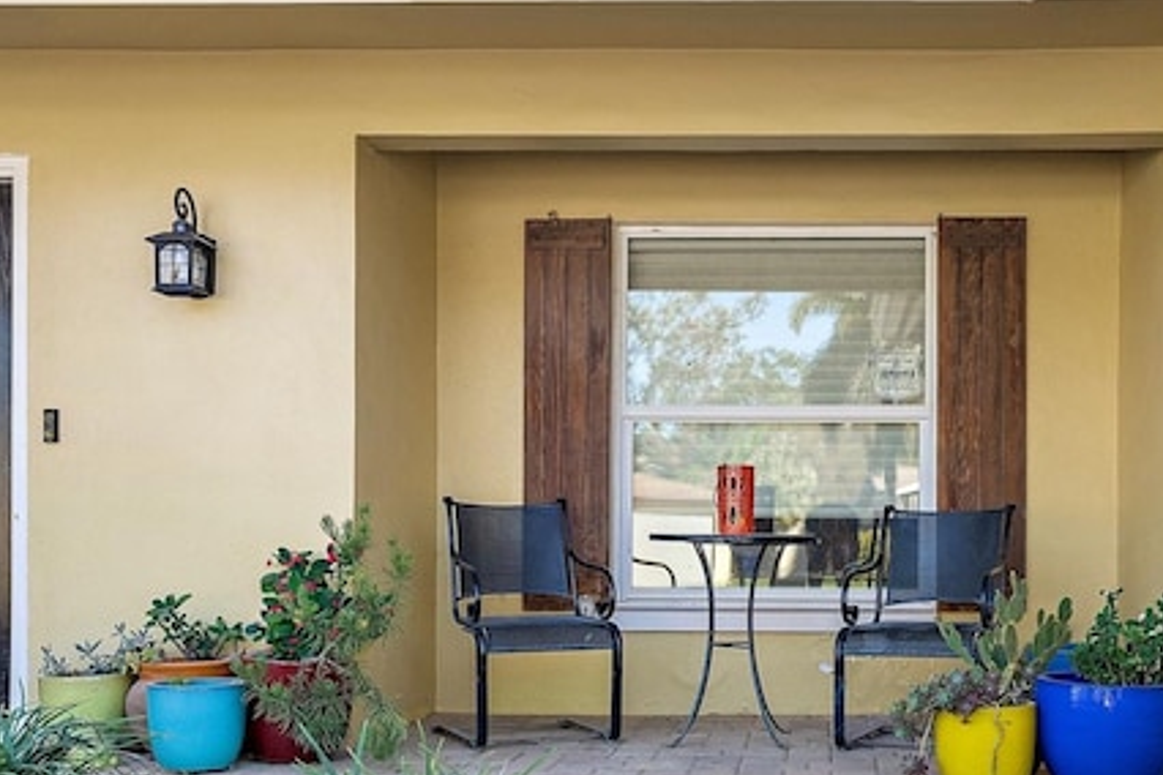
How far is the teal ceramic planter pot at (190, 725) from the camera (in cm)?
402.0
